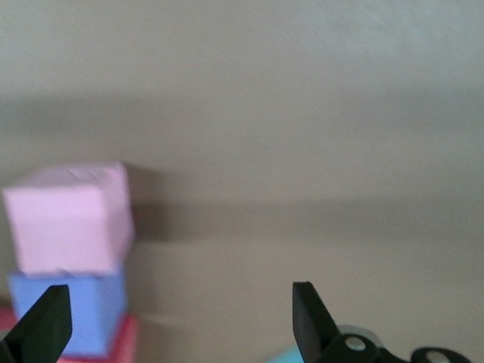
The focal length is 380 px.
Input: I want to know the distance between the gripper fingertips and the purple block seen at (x=95, y=297).
Output: 11.7 centimeters
Input: Move the end effector until it points at the pink block seen at (x=67, y=211) — how far in each direction, sideways and vertical?
Output: Left 7.6 centimeters, then up 1.3 centimeters
